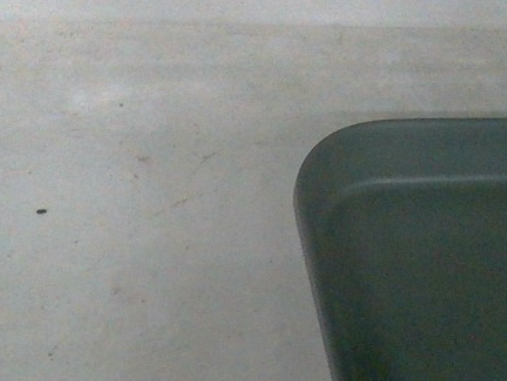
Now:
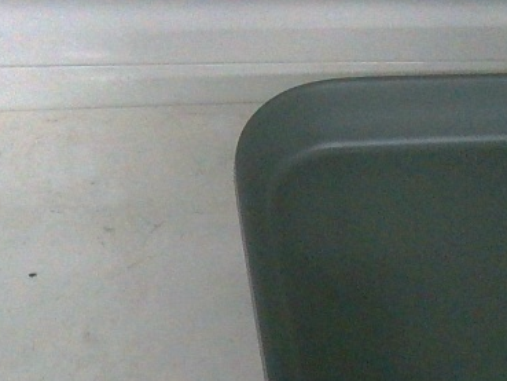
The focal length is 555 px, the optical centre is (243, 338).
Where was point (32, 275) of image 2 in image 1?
[41, 212]
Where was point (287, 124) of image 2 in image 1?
moved
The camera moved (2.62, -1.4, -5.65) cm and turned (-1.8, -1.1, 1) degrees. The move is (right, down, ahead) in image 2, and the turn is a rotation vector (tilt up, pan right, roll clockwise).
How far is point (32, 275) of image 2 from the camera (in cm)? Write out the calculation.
In image 1: (41, 212)
Lens distortion: small
Corrected for the turn = (41, 212) rotated by (1.8, 1.1, -1) degrees = (49, 198)
Parallax in y = 198 - 275 = -77 px
Pixels from centre = 198 - 338 = -140 px
Depth = (focal length × move down - pixels from centre × move ahead) / parallax = (555 × (-1.4) - (-140) × (-5.65)) / (-77) = (-777 - 791) / (-77) = -1568 / (-77) = 20.4 cm
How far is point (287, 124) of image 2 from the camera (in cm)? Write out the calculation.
In image 1: it moved, so can't triangulate
Depth ≈ 15.1 cm
